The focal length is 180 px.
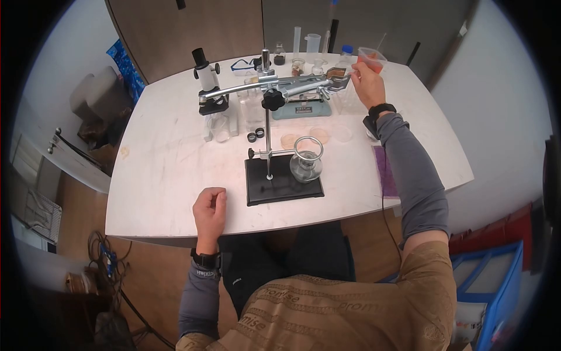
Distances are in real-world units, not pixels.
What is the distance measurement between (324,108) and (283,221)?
14.78 inches

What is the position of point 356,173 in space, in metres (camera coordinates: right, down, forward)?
(0.204, -0.020, 0.478)

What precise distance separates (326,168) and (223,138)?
31.7 centimetres

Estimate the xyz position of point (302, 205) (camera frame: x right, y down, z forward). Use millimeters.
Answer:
(47, 62, 447)

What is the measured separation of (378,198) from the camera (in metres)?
0.457

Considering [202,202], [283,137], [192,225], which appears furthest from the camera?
[283,137]

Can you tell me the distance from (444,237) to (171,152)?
733 mm

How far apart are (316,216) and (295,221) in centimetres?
5.3

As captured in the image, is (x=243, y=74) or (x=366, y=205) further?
(x=243, y=74)

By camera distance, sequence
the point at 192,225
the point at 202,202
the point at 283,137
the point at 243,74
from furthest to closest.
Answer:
1. the point at 243,74
2. the point at 283,137
3. the point at 192,225
4. the point at 202,202

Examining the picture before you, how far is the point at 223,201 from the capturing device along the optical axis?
1.313ft

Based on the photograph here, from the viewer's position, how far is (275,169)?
506 mm

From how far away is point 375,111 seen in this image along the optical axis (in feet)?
1.171

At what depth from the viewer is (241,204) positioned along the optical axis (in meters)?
0.443

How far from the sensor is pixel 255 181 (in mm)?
561

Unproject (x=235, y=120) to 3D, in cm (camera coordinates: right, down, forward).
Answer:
(-14.9, -18.8, 52.0)

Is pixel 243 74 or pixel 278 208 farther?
pixel 243 74

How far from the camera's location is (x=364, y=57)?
0.571 metres

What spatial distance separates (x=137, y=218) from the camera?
0.420 meters

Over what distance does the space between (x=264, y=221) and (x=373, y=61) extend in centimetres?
77.6

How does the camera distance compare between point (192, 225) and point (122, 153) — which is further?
point (122, 153)

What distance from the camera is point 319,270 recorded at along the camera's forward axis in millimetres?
553

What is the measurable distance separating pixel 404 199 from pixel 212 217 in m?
0.406
